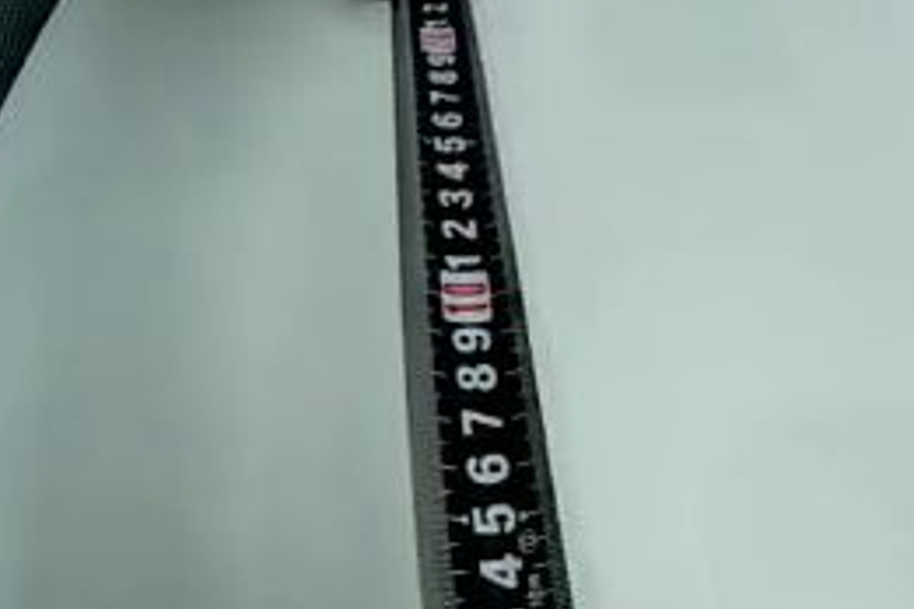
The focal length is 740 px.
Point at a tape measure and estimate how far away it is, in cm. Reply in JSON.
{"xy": [495, 554], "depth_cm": 13.7}
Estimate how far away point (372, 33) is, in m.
0.21
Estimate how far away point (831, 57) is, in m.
0.20
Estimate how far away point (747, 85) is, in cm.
19.6
